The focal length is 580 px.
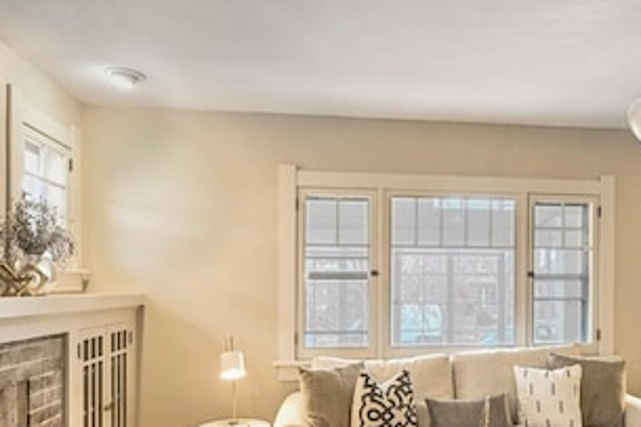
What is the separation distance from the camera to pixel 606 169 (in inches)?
161

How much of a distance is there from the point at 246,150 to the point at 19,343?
1.98 m

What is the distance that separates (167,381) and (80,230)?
3.66 ft

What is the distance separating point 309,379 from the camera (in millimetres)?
3176

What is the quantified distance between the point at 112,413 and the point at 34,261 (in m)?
1.13

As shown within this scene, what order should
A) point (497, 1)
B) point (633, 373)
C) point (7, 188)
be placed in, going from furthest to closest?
point (633, 373) → point (7, 188) → point (497, 1)

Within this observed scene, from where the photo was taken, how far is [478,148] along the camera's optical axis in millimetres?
4116

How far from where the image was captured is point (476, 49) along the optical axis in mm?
2912

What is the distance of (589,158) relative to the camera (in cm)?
412

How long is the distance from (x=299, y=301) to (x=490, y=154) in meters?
1.71

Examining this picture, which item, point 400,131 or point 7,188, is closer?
point 7,188

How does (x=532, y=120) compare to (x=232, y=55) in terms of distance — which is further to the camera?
(x=532, y=120)

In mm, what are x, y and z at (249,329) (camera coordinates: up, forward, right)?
(-795, 3929, -465)

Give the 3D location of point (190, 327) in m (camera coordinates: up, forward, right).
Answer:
(-0.78, 3.94, -0.85)

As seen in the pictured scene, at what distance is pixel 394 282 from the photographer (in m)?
3.96

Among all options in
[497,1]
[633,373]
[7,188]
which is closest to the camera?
[497,1]

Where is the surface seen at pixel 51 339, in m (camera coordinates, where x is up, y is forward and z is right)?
(-0.60, 2.81, -1.22)

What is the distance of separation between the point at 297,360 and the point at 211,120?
1694 millimetres

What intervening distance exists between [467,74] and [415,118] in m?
0.88

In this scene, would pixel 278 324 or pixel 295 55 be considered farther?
pixel 278 324

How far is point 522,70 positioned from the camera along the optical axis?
314cm

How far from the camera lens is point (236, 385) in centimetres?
387

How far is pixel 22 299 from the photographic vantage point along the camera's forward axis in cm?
242
